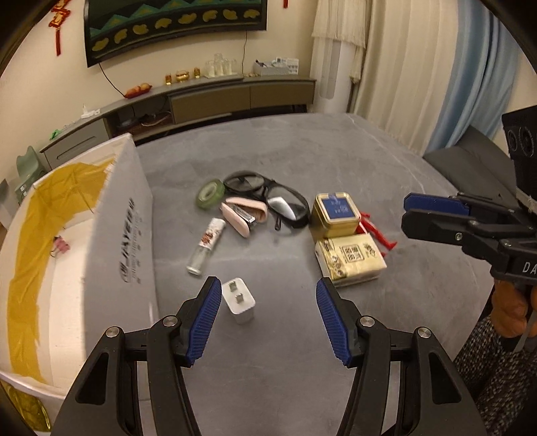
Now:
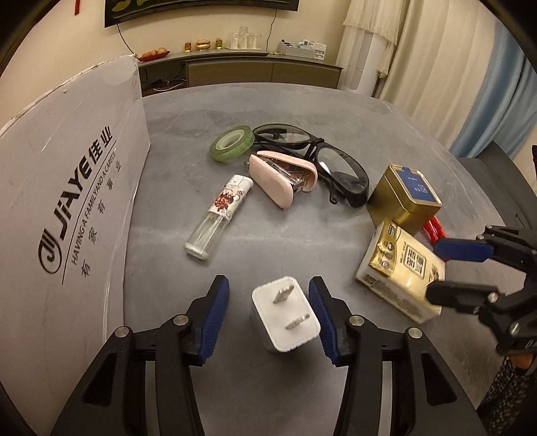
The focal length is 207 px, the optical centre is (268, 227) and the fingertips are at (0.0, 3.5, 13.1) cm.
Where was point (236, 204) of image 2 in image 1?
[215, 238]
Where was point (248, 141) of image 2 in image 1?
[220, 191]
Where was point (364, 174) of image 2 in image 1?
[306, 202]
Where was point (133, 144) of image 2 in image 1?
[144, 203]
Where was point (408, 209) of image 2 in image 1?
[330, 227]
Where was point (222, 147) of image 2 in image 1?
[203, 198]
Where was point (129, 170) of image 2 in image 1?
[146, 221]
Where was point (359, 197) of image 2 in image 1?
[301, 221]
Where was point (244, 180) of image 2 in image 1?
[219, 221]
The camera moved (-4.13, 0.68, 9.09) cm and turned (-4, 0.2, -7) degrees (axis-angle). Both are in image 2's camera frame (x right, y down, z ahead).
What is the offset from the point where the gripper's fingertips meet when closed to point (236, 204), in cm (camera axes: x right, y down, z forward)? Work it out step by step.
In image 1: (215, 238)
Lens distortion: too large to triangulate
Estimated depth ≈ 15.8 cm
Right of the camera = (x - centre x) * depth / focal length = (236 - 268) * 15.8 / 207 = -2.4 cm
Down from the camera = (y - centre y) * depth / focal length = (204 - 227) * 15.8 / 207 = -1.8 cm
From the fingertips = (right, down, depth) - fingertips = (-2.4, -1.8, 15.8) - (0.0, 3.5, 13.1) = (-2.4, -5.3, 2.7) cm
Between the fingers? no
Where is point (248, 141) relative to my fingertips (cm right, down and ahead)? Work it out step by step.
In image 1: (220, 191)
Lens distortion: too large to triangulate
Estimated depth ≈ 19.1 cm
Right of the camera ≈ -1.9 cm
Down from the camera ≈ -8.5 cm
From the fingertips = (right, down, depth) - fingertips = (-1.9, -8.5, 19.1) - (0.0, 3.5, 13.1) = (-1.9, -12.0, 6.0) cm
Between the fingers? no
